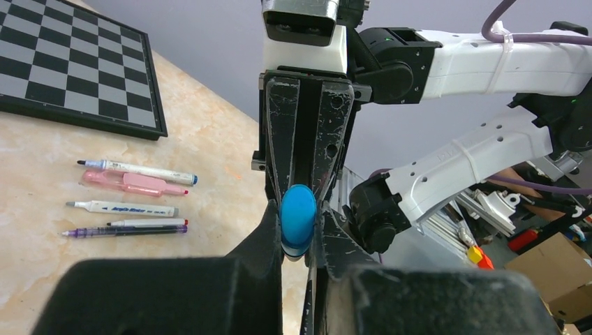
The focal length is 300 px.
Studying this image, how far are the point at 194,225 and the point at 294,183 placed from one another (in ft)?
0.72

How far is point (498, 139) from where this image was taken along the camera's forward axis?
37.5cm

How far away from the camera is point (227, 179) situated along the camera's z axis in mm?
482

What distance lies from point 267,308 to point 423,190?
377mm

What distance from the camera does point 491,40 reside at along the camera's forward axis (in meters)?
0.30

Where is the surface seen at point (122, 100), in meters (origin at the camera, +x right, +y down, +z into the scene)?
(-0.258, -0.097, 0.433)

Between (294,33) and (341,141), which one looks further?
(341,141)

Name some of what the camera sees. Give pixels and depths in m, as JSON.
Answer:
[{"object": "chessboard", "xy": [70, 70], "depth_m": 0.411}]

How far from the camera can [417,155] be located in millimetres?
737

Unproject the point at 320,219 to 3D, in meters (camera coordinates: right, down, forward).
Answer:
(0.007, 0.020, 0.114)

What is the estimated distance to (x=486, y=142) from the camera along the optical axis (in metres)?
0.38

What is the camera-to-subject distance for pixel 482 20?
57.6cm

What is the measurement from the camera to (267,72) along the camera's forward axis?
0.20 m

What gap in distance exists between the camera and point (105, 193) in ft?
1.11

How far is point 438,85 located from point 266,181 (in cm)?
19.6

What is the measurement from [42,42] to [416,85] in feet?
1.64

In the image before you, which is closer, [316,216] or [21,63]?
[316,216]

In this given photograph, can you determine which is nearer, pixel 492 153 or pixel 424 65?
pixel 424 65
